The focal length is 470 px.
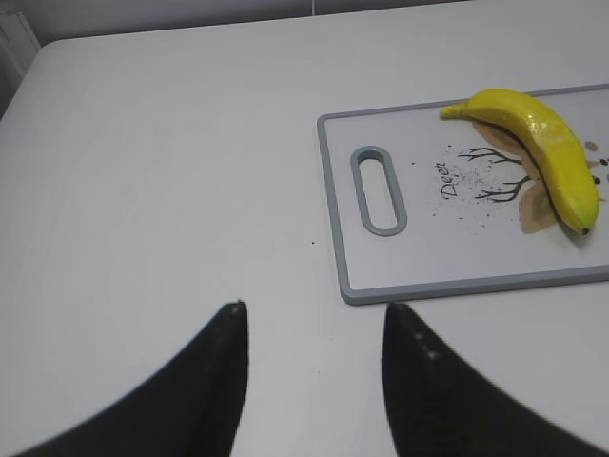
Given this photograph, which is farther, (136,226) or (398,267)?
(136,226)

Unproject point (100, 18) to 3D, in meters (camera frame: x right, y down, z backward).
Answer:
(-0.289, -0.273, -0.657)

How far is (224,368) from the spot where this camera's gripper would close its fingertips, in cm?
3.4

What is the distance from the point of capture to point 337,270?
1.280 feet

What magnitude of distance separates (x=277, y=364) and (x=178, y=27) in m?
0.528

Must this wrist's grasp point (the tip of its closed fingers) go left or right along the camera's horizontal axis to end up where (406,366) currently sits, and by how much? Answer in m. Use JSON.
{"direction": "right", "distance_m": 0.018}

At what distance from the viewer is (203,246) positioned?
416 mm

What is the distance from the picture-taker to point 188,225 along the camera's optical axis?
1.414 feet

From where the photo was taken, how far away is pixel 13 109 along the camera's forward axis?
558mm

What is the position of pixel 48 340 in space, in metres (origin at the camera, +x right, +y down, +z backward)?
(-0.203, 0.098, -0.369)

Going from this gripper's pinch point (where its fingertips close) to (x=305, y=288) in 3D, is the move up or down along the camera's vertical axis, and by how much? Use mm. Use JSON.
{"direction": "down", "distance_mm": 28}

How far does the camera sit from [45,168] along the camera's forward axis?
0.490m

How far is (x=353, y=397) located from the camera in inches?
12.88

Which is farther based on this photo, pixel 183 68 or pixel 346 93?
pixel 183 68

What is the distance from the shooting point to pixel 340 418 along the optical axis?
31.9 cm

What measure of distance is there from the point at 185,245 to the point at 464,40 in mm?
423

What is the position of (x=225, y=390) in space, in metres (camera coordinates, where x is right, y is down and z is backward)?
(-0.016, 0.036, -0.095)

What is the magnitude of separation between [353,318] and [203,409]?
0.969ft

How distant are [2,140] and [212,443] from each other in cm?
55.7

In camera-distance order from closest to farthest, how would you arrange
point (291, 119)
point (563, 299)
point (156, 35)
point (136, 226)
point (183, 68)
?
point (563, 299), point (136, 226), point (291, 119), point (183, 68), point (156, 35)

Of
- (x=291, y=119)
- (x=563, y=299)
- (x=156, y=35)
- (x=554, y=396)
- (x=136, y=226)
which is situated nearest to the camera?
(x=554, y=396)

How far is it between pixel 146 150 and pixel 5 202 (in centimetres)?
14.2

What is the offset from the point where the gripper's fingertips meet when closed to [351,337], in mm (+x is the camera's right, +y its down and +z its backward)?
(31, 61, -234)

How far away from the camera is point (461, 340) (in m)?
0.348

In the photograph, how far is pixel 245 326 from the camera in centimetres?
11.4

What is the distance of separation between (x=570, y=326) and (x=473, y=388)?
1.057 feet

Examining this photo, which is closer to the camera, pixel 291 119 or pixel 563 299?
pixel 563 299
